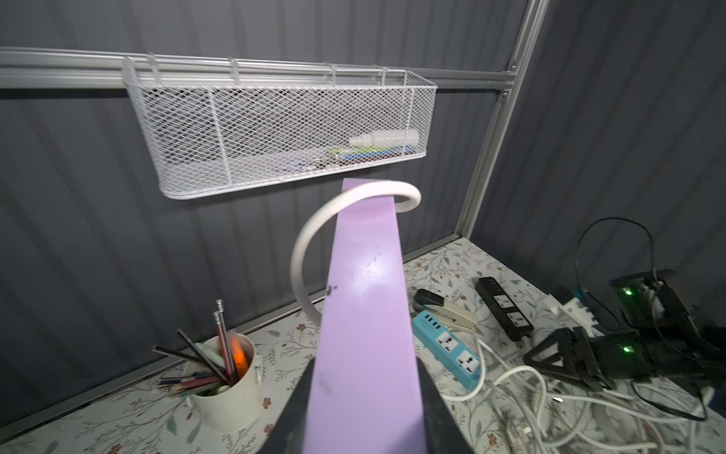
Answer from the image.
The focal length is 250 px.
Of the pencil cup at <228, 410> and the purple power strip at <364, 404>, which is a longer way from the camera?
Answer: The pencil cup.
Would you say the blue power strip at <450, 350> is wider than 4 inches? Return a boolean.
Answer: False
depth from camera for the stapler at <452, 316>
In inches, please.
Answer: Approx. 22.6 inches.
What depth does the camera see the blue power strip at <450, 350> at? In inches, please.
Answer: Approx. 20.0 inches.
